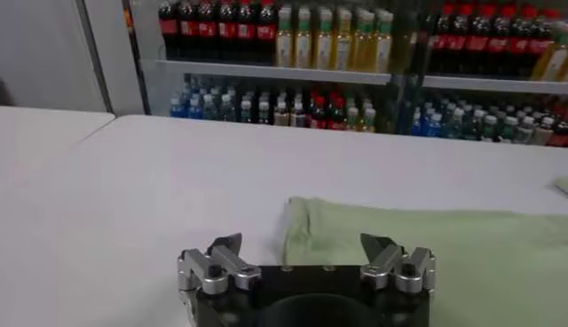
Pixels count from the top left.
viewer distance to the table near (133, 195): 303 millimetres
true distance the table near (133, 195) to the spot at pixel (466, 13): 1220 millimetres
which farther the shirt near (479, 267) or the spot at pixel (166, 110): the spot at pixel (166, 110)
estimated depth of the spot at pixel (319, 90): 1285 millimetres
